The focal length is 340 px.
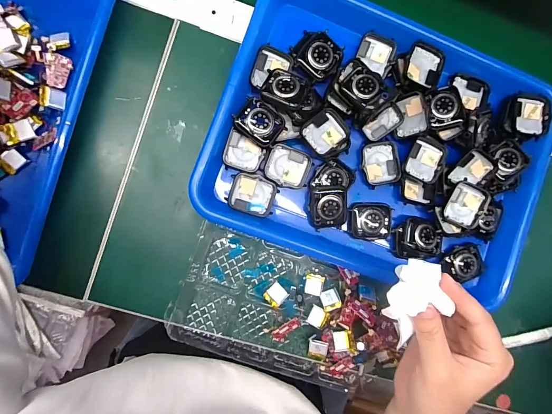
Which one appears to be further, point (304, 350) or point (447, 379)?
point (304, 350)

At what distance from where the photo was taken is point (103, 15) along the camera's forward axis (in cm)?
30.5

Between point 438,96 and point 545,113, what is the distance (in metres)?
0.12

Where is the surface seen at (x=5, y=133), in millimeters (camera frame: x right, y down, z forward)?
(-241, -65, 303)

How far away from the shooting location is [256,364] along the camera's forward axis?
34.9 cm

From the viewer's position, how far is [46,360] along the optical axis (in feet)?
2.53

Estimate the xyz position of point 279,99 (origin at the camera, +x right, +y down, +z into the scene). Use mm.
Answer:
(4, -98, 311)

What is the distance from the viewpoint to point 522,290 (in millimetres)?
390

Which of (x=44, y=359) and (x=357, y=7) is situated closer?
(x=357, y=7)

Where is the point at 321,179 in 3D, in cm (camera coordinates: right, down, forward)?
(4.4, -2.7, 33.3)

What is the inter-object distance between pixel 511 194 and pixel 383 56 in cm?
19.6

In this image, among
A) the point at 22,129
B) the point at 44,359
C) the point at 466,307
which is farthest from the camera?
the point at 44,359

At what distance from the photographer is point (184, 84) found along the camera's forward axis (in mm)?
343

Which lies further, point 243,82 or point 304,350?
point 304,350

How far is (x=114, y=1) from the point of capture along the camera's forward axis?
310mm

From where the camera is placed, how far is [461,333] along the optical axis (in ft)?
0.87

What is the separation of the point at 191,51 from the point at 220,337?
0.29 meters

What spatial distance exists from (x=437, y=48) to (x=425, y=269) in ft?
0.73

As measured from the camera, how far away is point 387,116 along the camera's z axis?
1.133 ft

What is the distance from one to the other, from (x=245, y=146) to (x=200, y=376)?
0.21m

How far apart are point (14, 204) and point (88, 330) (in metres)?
0.62

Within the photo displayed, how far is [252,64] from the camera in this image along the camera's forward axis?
31.7cm

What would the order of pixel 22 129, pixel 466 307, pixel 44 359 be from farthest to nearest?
pixel 44 359 → pixel 22 129 → pixel 466 307
